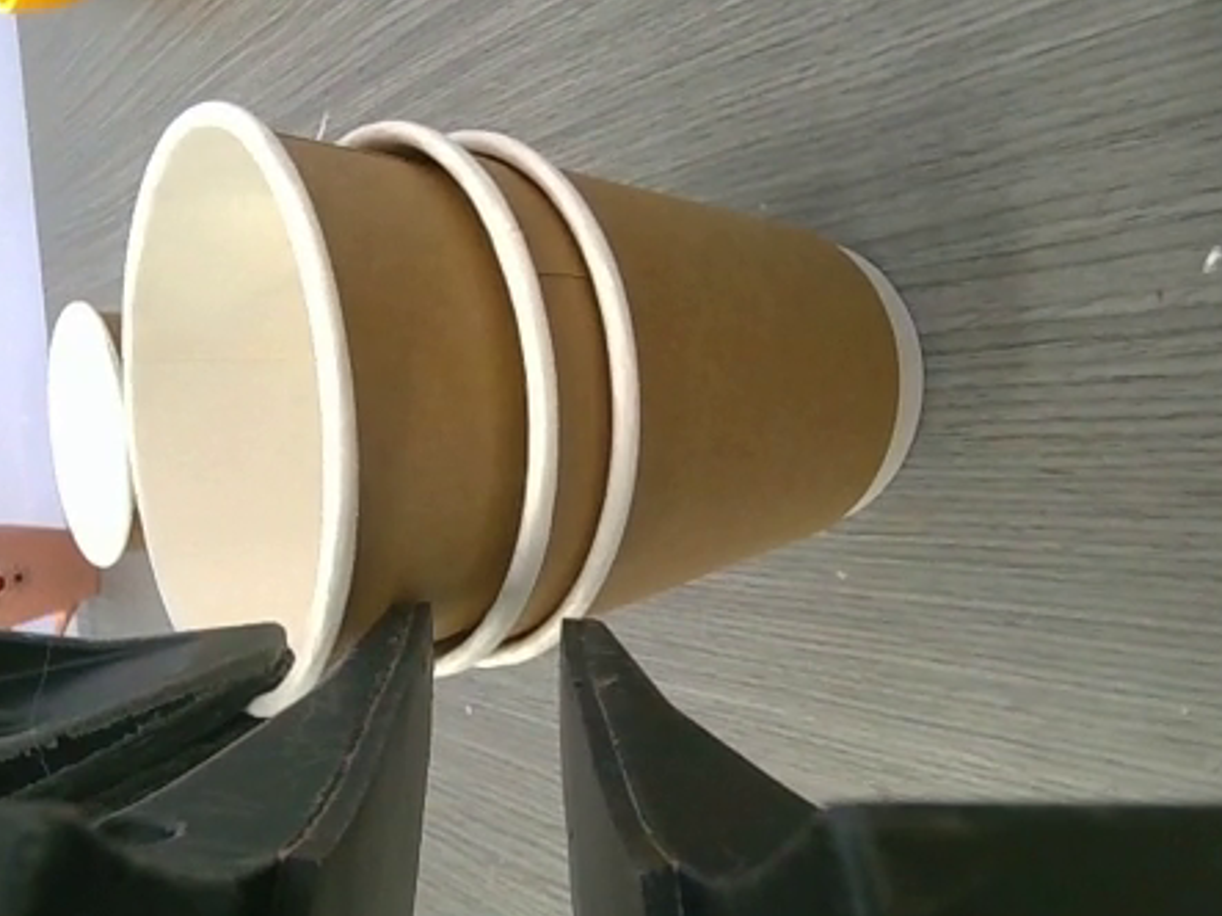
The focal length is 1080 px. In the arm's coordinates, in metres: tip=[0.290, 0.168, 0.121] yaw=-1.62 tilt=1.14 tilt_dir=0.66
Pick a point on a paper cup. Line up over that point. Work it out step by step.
Paper cup: at (86, 417)
Spot straight below the gripper: (493, 644)
Error right in the image ≈ -0.259 m
Error up in the image ≈ 0.024 m
Image right, in the arm's axes = (cos(yaw), sin(yaw)) = (cos(-1.62), sin(-1.62)) = (-0.049, -0.999)
Image up, in the arm's axes = (-sin(yaw), cos(yaw)) = (0.999, -0.049)
Move = error right × image right + error up × image up = -0.259 × (-0.049, -0.999) + 0.024 × (0.999, -0.049) = (0.037, 0.258) m
Target = tip + move = (0.290, 0.168) + (0.037, 0.258) = (0.327, 0.426) m
Distance to move = √(0.037² + 0.258²) = 0.261 m
Lined up before moving (within 0.02 m)? 0.261 ≥ 0.02, so no
